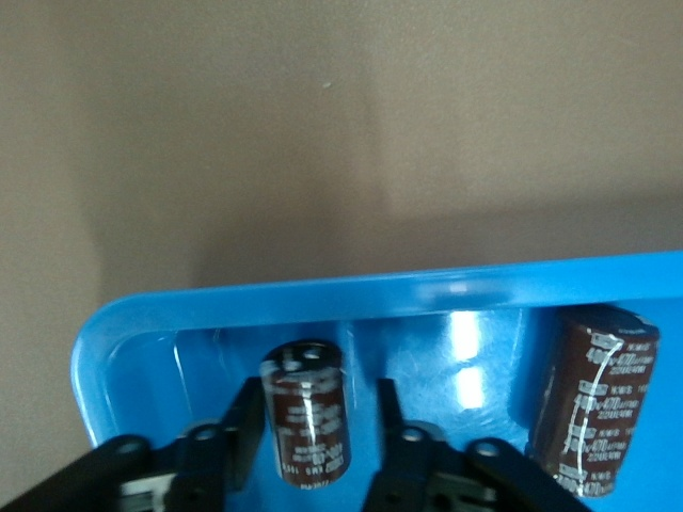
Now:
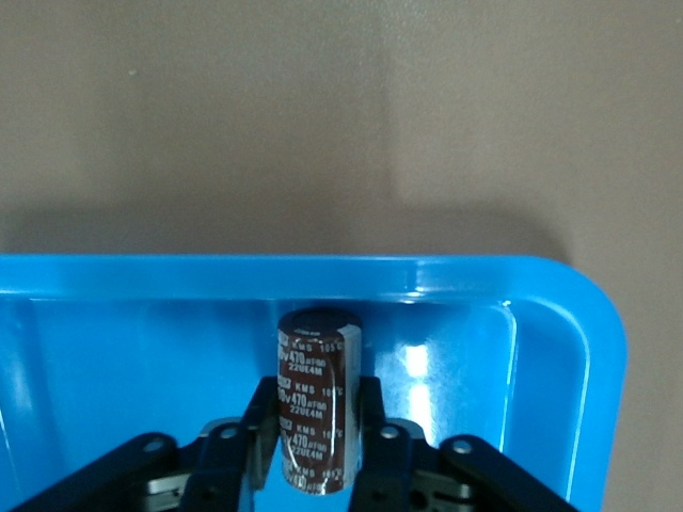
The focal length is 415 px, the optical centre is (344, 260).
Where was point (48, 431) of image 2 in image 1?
hidden
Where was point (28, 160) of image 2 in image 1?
[218, 186]
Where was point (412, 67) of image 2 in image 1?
[633, 45]
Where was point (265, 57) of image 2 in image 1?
[467, 53]
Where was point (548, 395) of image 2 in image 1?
out of view
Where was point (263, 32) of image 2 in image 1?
[465, 27]
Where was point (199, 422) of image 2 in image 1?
hidden
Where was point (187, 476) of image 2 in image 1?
on the gripper
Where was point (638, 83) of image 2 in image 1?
out of view
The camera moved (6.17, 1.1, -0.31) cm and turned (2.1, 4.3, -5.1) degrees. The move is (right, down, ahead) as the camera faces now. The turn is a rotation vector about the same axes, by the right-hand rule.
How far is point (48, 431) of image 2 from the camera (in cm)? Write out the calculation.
Same point in image 1: hidden, so can't triangulate
Depth ~ 17.8 cm
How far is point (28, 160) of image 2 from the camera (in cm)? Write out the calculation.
Same point in image 1: (218, 186)
Lens distortion: small
Without the rotation = (218, 186) rotated by (-2.1, -4.3, 5.1) degrees = (191, 187)
Shift in x = 191 - 28 = 163 px
Pixels from centre = 191 - 344 = -153 px
Depth = (focal length * move right - pixels from centre * move ahead) / shift = (415 * 6.17 - (-153) * (-0.31)) / 163 = (2560.55 - 47.43) / 163 = 2513.12 / 163 = 15.4 cm
